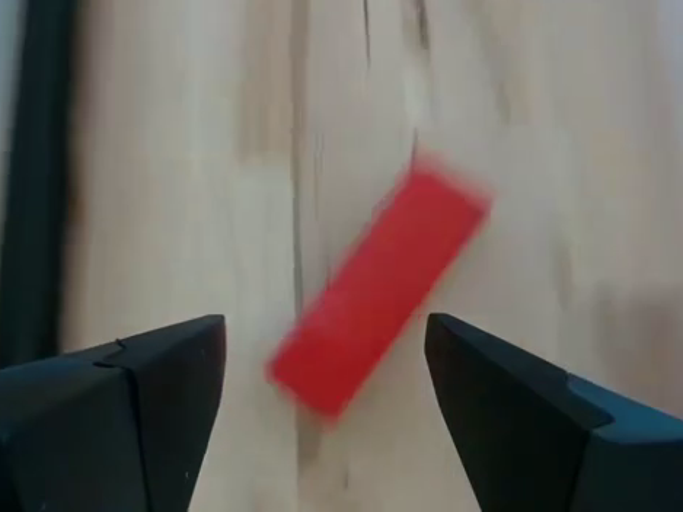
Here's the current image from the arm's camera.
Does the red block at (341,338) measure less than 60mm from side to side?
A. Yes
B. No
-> A. Yes
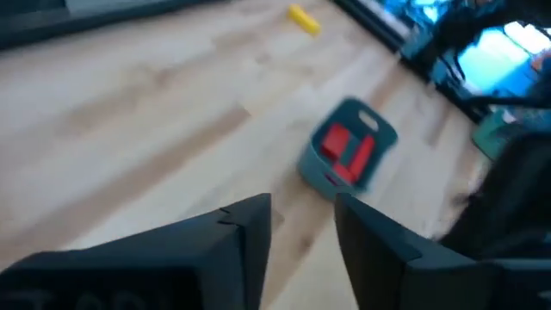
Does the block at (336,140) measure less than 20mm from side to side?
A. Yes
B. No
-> B. No
